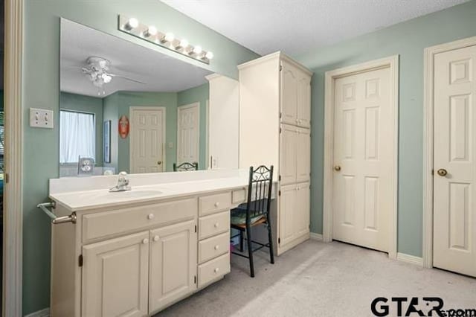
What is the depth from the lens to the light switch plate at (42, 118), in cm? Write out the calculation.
Opposite edges: (29, 118), (53, 118)
True size across the view ≈ 15.5 cm
Size in the image = 53 - 29 = 24 px
Focal length ≈ 240 px
Depth = focal length × true size / size in the image = 240 × 15.5 / 24 = 155.0 cm
